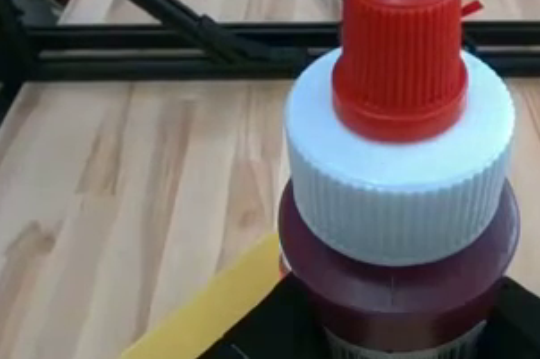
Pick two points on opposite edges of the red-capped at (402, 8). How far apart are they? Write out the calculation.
True size ≈ 1.1 cm
Edges: (344, 8), (460, 8)
Size in pixels = 460 - 344 = 116 px
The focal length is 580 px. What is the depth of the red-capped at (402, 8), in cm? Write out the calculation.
Depth = focal length * true size / size in pixels = 580 * 1.1 / 116 = 5.5 cm
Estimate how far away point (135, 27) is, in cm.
62.7
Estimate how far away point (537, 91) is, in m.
0.589
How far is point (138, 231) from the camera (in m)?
0.477
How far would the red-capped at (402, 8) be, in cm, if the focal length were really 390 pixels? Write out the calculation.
Depth = focal length * true size / size in pixels = 390 * 1.1 / 116 = 3.7 cm
